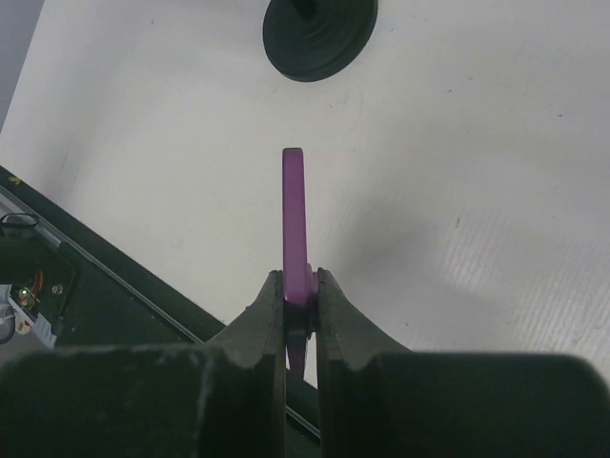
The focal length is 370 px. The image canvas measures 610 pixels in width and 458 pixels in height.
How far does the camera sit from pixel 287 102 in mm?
352

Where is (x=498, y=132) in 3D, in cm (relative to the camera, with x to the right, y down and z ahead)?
(13.8, -7.3, 26.4)

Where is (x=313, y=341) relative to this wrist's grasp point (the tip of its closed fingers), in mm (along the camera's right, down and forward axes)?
(7, 72, 164)

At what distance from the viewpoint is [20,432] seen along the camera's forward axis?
3.0 cm

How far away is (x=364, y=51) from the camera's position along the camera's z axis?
321mm

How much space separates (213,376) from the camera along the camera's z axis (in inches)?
1.63

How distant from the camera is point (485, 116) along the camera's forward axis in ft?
0.885

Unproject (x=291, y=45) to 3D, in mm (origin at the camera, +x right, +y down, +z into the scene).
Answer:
(-14, -173, 339)

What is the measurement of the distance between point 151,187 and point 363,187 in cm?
25.7

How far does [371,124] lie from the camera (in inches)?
12.20

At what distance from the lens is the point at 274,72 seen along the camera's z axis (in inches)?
14.33

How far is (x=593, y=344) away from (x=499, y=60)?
203 mm

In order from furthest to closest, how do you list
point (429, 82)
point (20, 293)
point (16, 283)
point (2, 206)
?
point (2, 206), point (20, 293), point (16, 283), point (429, 82)

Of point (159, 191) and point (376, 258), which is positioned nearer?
point (376, 258)

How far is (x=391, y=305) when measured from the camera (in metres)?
0.285

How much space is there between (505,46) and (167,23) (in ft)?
1.252

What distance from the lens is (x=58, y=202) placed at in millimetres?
514

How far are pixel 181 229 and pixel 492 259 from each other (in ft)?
0.980

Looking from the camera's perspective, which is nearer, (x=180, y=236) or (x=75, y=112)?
(x=180, y=236)

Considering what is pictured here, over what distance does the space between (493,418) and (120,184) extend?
1.624 ft

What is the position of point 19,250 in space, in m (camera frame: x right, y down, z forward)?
(-0.372, 0.021, 0.477)

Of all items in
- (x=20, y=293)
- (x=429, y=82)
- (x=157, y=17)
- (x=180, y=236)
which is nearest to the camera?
(x=429, y=82)

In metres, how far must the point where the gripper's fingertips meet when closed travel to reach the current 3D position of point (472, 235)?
0.167

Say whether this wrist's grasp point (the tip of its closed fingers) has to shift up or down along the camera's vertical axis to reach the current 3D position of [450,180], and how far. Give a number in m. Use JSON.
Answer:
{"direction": "up", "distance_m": 0.057}

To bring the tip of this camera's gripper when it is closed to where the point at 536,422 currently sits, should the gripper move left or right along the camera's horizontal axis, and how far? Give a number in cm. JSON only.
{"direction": "right", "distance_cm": 2.0}

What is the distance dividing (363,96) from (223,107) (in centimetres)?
15.5

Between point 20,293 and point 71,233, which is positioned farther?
point 20,293
